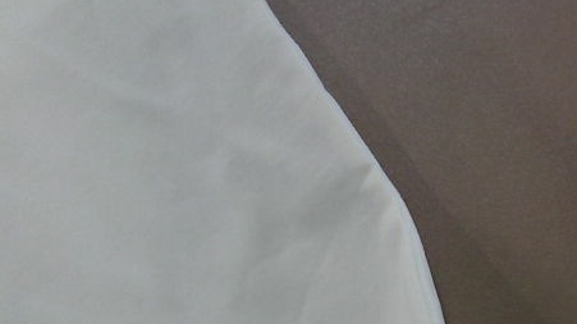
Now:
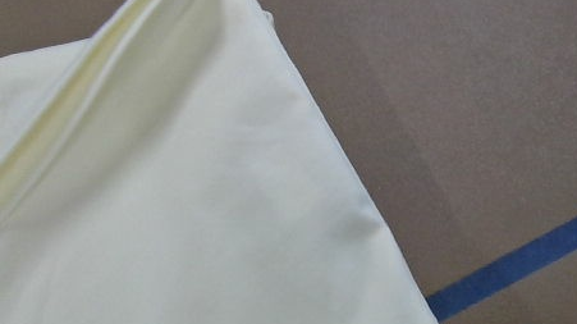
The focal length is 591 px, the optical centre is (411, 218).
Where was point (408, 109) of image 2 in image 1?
out of view
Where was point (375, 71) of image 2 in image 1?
out of view
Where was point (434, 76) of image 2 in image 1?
out of view
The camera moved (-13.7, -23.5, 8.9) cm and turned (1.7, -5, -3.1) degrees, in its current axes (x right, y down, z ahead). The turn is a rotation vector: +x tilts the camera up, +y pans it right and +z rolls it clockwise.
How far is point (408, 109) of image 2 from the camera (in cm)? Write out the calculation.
Match in image 1: out of view, so can't triangulate
Depth ≈ 23.1 cm
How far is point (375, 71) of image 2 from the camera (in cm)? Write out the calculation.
Match in image 1: out of view, so can't triangulate
Depth ≈ 23.9 cm
